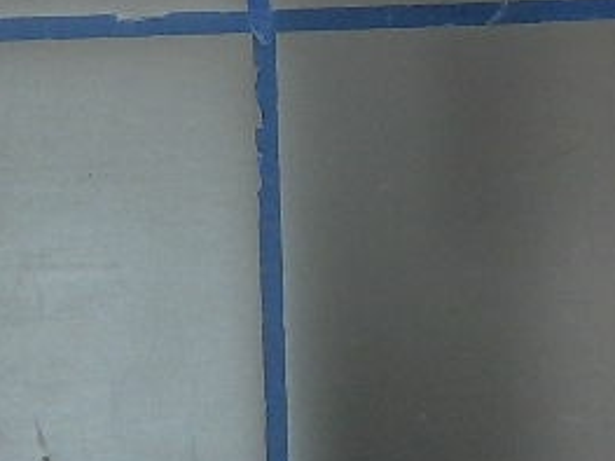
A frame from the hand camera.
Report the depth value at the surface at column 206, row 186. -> About 48.0 cm
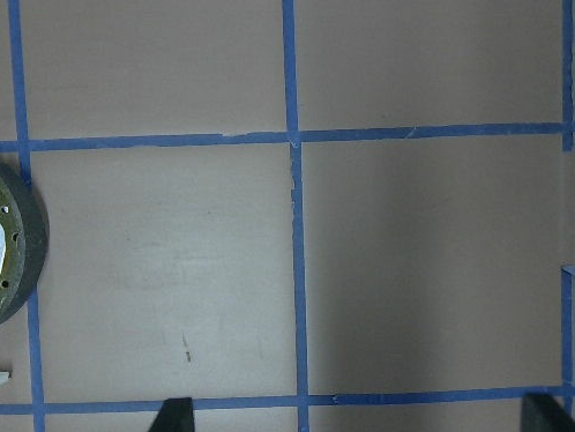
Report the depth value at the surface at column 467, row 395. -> About 48.3 cm
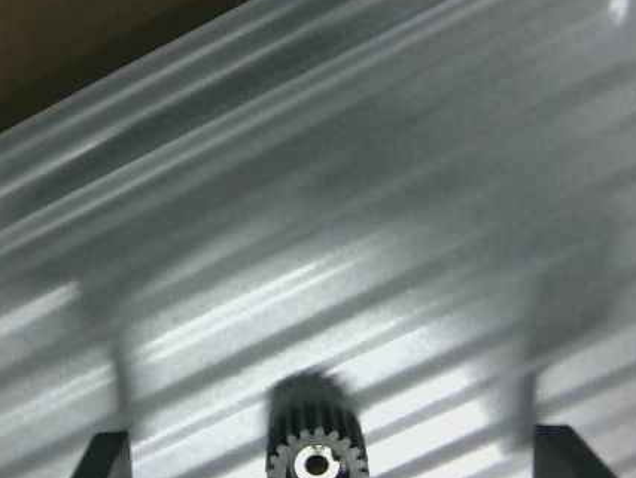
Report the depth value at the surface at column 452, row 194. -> About 14.8 cm
